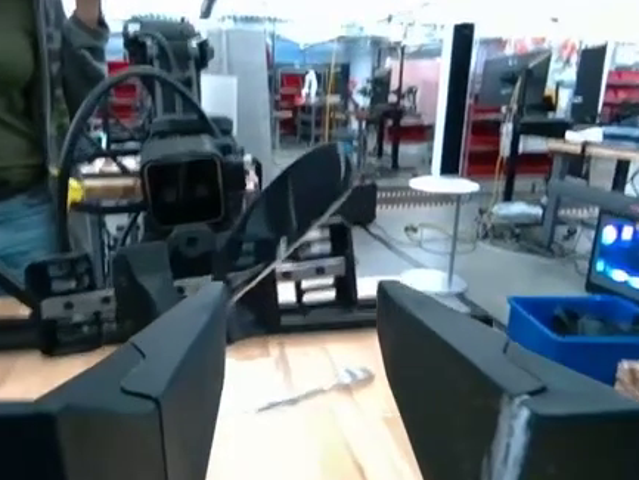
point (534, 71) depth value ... 12.9 ft
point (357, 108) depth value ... 17.8 ft
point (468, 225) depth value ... 13.8 ft
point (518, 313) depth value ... 7.8 ft
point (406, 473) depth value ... 1.5 ft
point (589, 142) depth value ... 11.5 ft
